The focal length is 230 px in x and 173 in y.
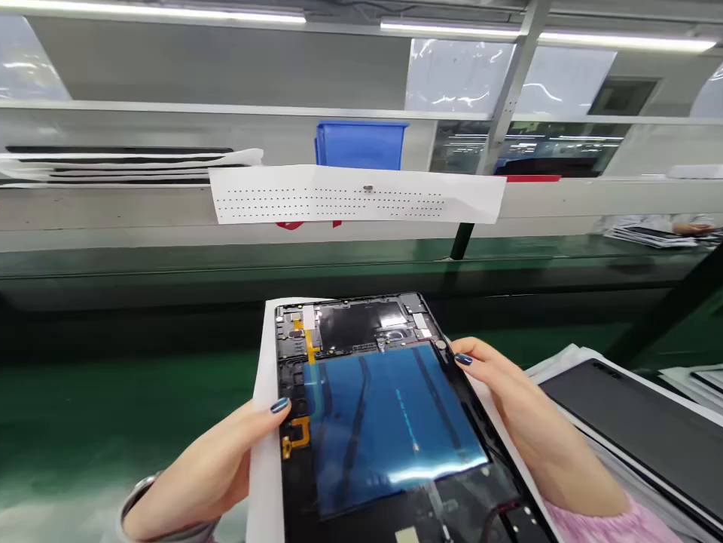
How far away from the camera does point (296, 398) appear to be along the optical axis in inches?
7.01

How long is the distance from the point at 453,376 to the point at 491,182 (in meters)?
0.259

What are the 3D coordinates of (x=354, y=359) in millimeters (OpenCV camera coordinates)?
(-6, 102, 205)

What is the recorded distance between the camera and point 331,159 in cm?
53.4

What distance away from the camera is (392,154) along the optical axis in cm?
55.2

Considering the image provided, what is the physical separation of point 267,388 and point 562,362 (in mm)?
510

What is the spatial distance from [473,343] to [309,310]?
173 mm

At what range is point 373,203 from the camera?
0.245 metres

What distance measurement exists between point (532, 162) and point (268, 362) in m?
0.948

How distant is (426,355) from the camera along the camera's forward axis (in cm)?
22.0

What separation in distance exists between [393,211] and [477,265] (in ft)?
3.616

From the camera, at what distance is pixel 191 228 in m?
0.402

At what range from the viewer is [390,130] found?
1.724 feet

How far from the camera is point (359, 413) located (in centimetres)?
17.9

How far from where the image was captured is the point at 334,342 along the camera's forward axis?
0.212 m

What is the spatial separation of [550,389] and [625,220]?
7.307 feet

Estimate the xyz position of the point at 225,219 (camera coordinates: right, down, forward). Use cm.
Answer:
(-12.7, -6.5, 21.3)

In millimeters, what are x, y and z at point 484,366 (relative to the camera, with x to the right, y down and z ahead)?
(102, 104, 199)
